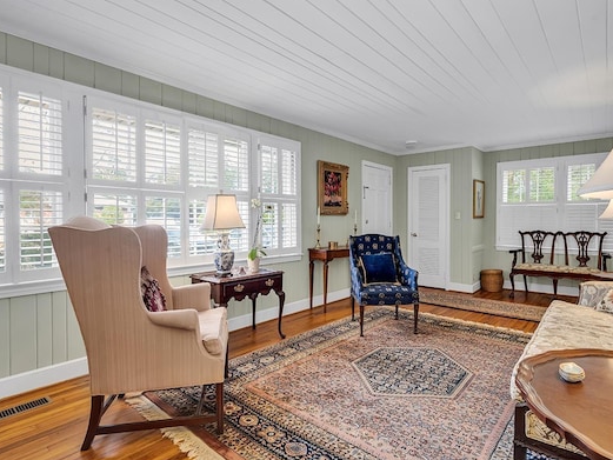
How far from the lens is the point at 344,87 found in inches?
130

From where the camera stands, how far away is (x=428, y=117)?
4.15 meters

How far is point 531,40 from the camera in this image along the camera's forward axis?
7.65 ft

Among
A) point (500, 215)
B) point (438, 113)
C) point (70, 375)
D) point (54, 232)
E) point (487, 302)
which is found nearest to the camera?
point (54, 232)

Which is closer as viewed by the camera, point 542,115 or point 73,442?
point 73,442

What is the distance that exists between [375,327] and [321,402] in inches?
63.7

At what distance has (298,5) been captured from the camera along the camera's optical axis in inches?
80.5

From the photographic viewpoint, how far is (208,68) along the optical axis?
2977mm

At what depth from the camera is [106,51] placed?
8.98 ft

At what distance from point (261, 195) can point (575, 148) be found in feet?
15.3

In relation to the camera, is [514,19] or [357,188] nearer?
[514,19]

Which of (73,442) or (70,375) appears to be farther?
(70,375)

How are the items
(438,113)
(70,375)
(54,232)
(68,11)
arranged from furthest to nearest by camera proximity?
(438,113) > (70,375) > (68,11) > (54,232)

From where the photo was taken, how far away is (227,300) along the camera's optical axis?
3.03 metres

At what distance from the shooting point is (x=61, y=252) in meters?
1.83

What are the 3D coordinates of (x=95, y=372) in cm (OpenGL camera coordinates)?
(-107, -73, -193)

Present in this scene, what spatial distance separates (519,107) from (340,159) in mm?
2294

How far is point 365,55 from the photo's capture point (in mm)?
2636

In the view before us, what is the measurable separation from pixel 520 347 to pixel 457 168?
325 cm

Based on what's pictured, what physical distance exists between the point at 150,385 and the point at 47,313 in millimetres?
1277

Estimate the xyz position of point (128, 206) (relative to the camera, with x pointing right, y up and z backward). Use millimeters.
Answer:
(-1443, 194, -3048)

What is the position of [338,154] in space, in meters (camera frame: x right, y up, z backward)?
(0.46, 1.07, -5.06)

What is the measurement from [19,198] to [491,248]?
6.09 m
